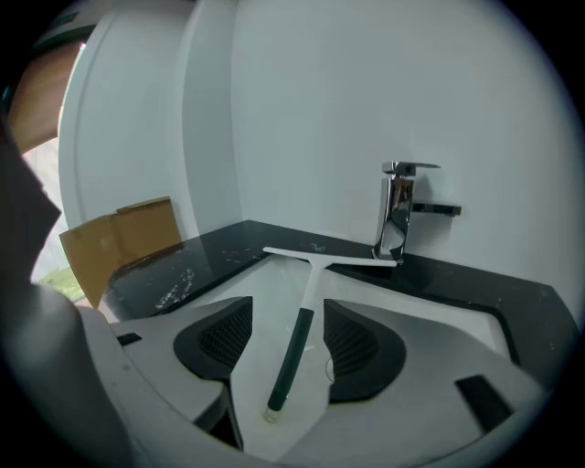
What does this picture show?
A gripper is positioned over a white sink set in a dark countertop, with a squeegee lying in the basin, a metal faucet behind it and a cardboard box to the left.
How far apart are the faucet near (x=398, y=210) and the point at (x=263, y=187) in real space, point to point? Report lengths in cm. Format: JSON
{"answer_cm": 37.3}
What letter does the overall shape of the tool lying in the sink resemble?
The letter T
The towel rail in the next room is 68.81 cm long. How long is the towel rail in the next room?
The towel rail in the next room is 68.81 cm long.
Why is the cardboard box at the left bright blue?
It isn't blue; it's brown.
